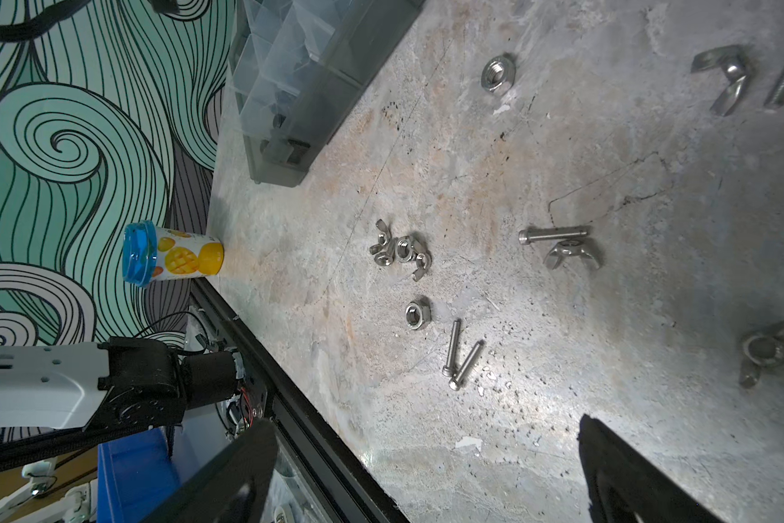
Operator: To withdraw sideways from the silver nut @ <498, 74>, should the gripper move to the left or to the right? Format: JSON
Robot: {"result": "left"}
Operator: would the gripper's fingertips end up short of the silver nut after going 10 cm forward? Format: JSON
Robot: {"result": true}
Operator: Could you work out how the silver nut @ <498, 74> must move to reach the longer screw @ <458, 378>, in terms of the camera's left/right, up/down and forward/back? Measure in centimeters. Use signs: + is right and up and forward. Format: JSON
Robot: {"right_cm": -2, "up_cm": -18, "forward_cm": 1}
